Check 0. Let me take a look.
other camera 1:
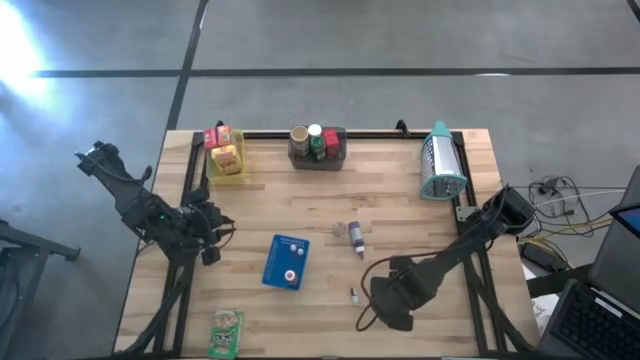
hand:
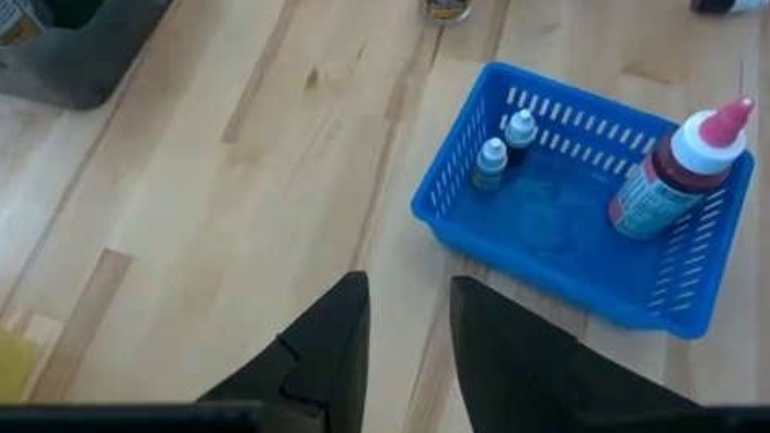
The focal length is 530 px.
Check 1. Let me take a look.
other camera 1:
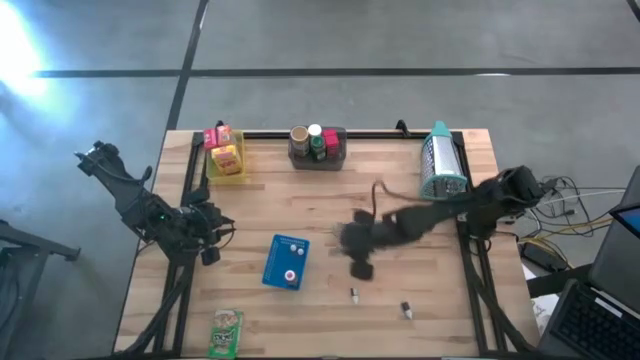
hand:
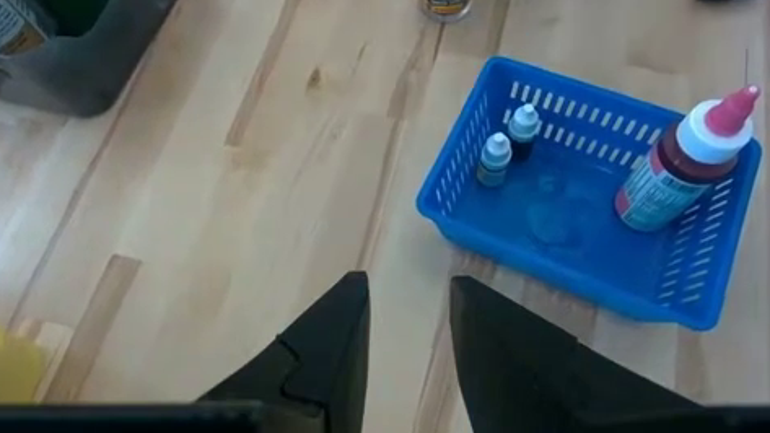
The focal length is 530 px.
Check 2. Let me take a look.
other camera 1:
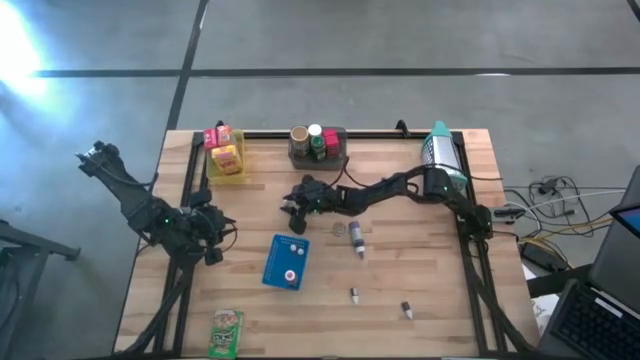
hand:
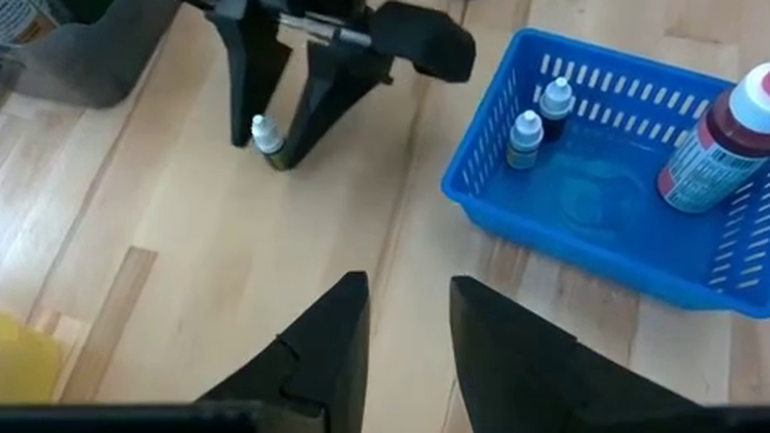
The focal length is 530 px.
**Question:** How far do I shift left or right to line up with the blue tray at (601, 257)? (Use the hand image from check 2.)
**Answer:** 3.9 inches right

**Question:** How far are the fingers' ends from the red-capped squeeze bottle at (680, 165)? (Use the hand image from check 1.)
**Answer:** Around 8.1 inches

